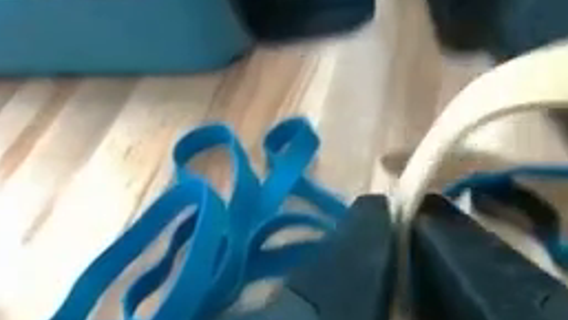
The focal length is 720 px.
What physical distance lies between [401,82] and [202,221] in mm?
186

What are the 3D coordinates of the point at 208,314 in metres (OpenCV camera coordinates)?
(-0.032, 0.067, 0.324)

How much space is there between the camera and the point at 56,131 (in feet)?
1.560

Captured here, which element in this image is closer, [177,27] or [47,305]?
[47,305]

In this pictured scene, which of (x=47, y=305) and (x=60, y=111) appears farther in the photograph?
(x=60, y=111)

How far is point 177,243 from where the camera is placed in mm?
363

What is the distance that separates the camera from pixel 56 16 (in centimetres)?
47.2

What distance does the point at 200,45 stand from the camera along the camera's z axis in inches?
18.93

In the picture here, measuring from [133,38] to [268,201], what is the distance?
174 millimetres

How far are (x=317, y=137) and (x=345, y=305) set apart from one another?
0.343 m

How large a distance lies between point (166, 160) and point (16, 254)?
9.7cm

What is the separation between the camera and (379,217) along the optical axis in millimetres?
96

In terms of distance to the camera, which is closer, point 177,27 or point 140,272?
point 140,272

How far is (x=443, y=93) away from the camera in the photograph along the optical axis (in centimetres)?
44.6

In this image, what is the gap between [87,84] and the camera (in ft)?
1.680

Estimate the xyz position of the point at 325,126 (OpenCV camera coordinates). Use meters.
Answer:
(0.026, -0.021, 0.438)

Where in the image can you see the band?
(558, 82)

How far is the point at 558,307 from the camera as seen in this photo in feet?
0.225
